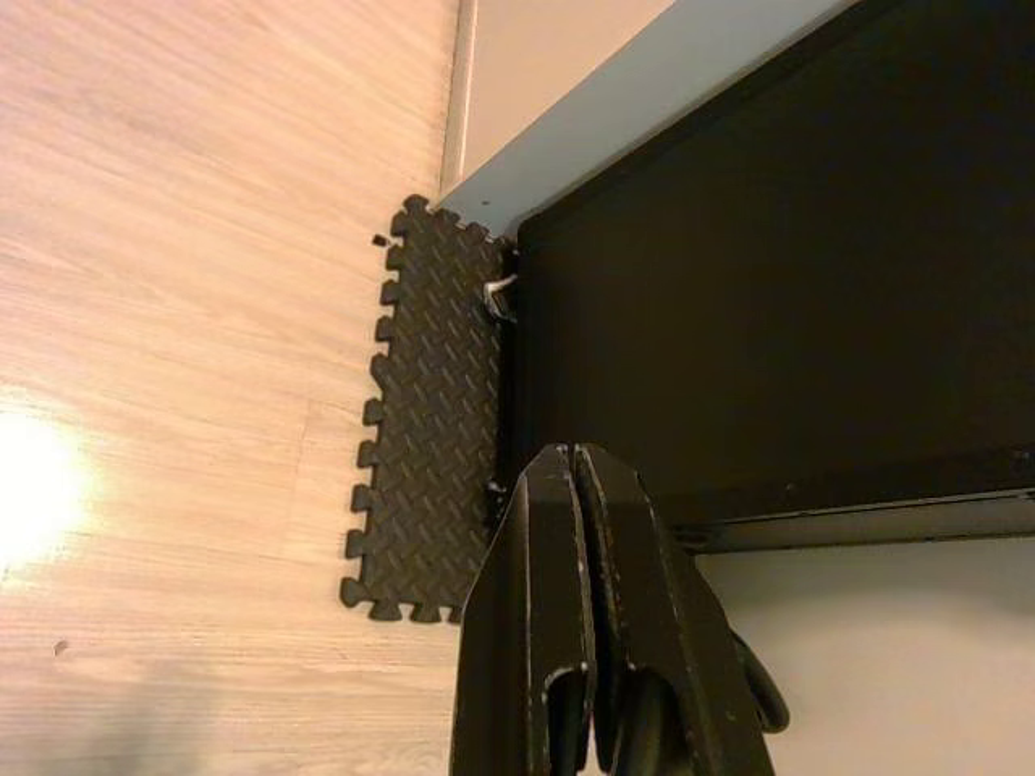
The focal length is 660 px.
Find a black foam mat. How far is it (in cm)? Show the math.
Position in the image: (434, 438)
Edge pixels: (408, 617), (452, 213)
Span in pixels = √((452 - 408)² + (617 - 213)²) = 406 px
Actual span ≈ 56.4 cm
Distance = focal length · actual span / span in pixels = 660 · 56.4 / 406 = 91.7 cm
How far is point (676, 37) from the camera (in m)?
0.689
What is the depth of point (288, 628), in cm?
70.6
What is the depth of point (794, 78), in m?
0.662
